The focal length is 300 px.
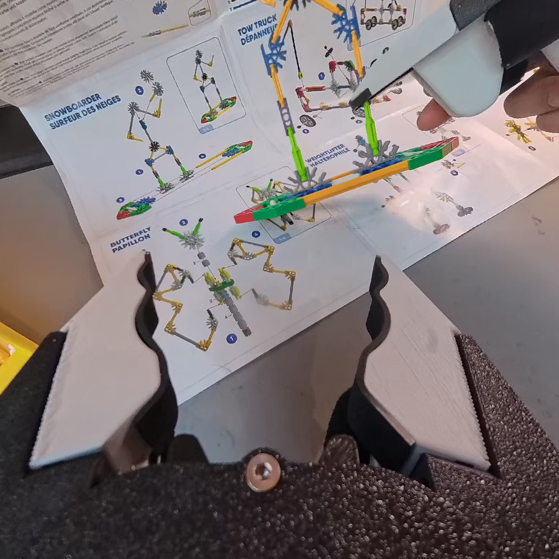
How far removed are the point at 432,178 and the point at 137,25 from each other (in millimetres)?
276

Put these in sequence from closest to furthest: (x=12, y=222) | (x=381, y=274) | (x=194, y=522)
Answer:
(x=194, y=522) → (x=381, y=274) → (x=12, y=222)

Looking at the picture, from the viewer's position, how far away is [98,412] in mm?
64

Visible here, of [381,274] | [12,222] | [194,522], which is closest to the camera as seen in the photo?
[194,522]

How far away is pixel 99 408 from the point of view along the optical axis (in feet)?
0.211

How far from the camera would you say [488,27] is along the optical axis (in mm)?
156

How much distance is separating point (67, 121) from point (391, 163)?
0.265 metres

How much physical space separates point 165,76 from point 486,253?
30.5 centimetres

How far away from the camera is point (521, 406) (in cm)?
7.0

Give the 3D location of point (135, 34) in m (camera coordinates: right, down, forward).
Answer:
(-0.112, -0.189, 0.230)

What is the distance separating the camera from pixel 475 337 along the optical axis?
214 millimetres

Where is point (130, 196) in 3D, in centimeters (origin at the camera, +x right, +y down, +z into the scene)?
(-13.2, -7.3, 26.0)

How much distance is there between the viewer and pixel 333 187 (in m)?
0.209

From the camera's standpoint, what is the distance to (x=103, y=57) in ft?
0.760

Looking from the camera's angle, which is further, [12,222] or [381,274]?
[12,222]

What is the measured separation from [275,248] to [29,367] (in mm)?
187

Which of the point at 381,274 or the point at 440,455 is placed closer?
the point at 440,455

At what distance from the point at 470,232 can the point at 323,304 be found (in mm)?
144

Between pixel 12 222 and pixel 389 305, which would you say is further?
pixel 12 222

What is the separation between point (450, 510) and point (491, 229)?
0.271 m

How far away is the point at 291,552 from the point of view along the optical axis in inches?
1.69

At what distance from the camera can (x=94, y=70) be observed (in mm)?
235

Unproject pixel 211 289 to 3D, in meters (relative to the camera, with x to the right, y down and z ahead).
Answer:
(-0.052, 0.008, 0.225)
